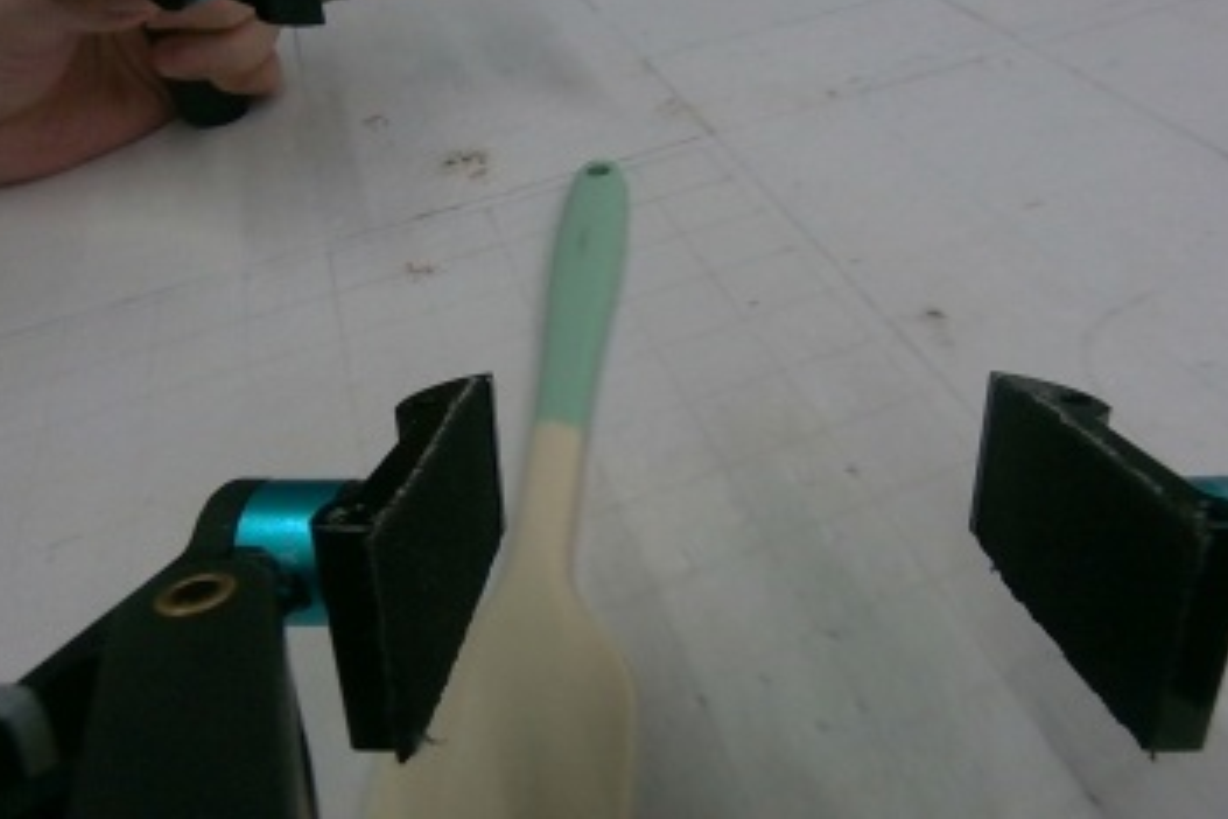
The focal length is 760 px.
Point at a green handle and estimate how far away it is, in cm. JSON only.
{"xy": [596, 208], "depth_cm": 22.6}
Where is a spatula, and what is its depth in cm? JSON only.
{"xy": [530, 754], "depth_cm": 12.3}
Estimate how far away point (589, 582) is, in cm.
14.4
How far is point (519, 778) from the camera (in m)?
0.121
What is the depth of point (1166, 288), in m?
0.186
